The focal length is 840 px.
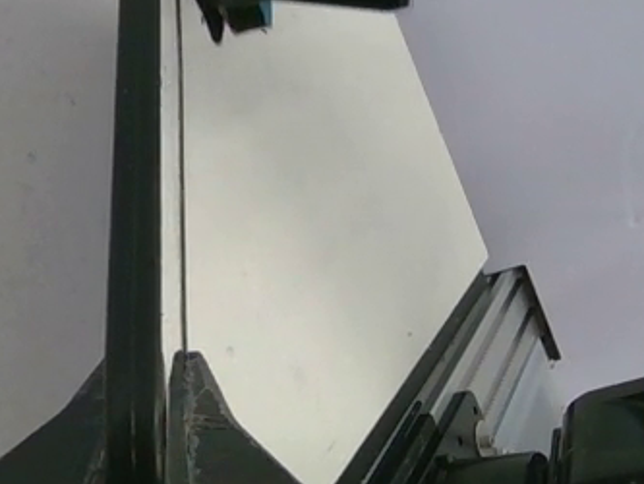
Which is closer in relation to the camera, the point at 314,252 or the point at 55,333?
the point at 55,333

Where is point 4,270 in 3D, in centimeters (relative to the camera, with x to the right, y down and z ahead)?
(-11.2, 1.0, 28.3)

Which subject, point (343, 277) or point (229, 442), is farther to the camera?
point (343, 277)

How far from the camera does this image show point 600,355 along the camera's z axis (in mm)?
767

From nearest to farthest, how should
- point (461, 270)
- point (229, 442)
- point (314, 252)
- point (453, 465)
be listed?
point (229, 442) → point (314, 252) → point (453, 465) → point (461, 270)

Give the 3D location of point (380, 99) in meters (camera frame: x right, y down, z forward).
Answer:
(0.039, -0.101, 0.616)

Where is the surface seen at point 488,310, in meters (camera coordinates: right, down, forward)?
(0.127, 0.054, 0.683)

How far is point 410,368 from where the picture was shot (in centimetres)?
54.3

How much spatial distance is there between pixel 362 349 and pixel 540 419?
0.293 metres

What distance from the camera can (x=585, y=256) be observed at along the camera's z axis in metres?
0.740

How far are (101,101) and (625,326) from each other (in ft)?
1.779

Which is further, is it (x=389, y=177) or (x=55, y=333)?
(x=389, y=177)

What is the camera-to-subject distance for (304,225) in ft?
1.551

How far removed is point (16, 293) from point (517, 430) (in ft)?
1.576

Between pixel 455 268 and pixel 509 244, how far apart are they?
0.404 feet

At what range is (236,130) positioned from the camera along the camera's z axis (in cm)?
43.7

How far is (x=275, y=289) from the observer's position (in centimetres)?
42.9

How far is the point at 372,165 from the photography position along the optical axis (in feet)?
1.883

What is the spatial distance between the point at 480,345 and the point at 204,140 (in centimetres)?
32.1

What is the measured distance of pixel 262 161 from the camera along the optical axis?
17.81 inches

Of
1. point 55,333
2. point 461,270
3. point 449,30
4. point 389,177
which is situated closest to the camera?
point 55,333

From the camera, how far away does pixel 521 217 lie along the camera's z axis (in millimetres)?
749

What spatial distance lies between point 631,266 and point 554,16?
212mm
